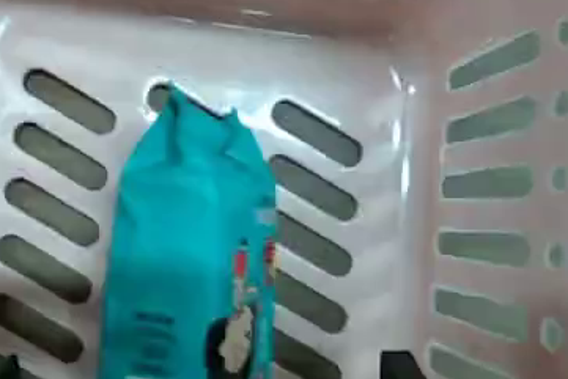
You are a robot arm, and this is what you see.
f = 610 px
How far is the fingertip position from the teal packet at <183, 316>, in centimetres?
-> 1.9 centimetres
